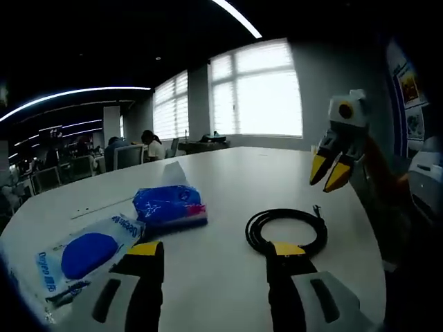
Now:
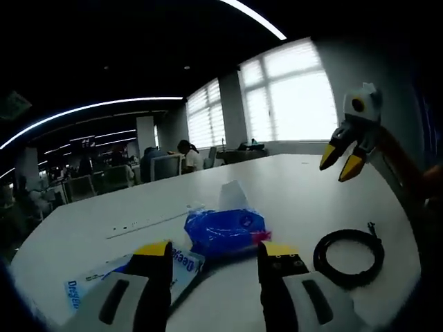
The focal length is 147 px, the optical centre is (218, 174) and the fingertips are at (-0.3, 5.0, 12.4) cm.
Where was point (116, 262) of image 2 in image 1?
[77, 234]
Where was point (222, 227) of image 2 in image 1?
[161, 199]
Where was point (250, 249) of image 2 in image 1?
[187, 220]
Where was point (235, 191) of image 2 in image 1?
[176, 170]
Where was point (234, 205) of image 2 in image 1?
[174, 182]
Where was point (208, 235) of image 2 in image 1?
[150, 206]
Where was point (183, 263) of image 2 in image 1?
[129, 230]
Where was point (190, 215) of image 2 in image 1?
[139, 191]
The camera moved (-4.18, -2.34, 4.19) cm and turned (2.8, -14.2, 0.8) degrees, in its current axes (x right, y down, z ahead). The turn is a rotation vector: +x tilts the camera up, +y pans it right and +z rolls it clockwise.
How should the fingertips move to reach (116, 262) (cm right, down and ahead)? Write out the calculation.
In image 1: (77, 234)
Lens distortion: too large to triangulate
Estimated depth ≈ 16.2 cm
Right of the camera ≈ -16.6 cm
Down from the camera ≈ 14.3 cm
Offset = (right, down, depth) − fingertips = (-16.6, 14.3, 16.2) − (-0.3, 5.0, 12.4) = (-16.3, 9.3, 3.8) cm
Is that point where the fingertips would close? no
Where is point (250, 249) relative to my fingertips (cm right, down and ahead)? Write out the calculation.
In image 1: (187, 220)
Lens distortion: too large to triangulate
Estimated depth ≈ 20.8 cm
Right of the camera ≈ 5.0 cm
Down from the camera ≈ 11.9 cm
Offset = (right, down, depth) − fingertips = (5.0, 11.9, 20.8) − (-0.3, 5.0, 12.4) = (5.3, 6.9, 8.4) cm
Is that point where the fingertips would close? no
